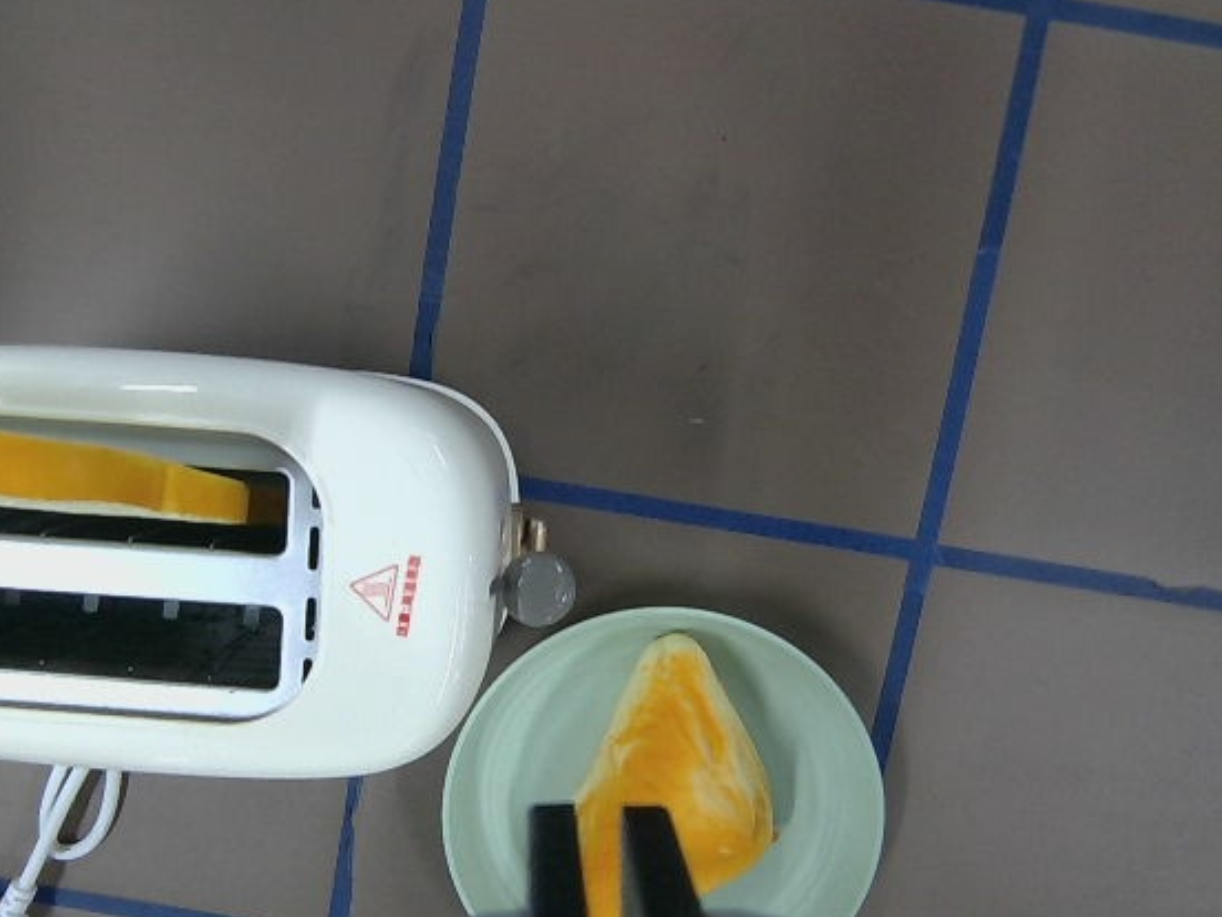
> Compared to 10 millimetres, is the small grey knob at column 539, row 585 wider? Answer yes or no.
yes
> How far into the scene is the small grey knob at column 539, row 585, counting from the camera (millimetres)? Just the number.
332
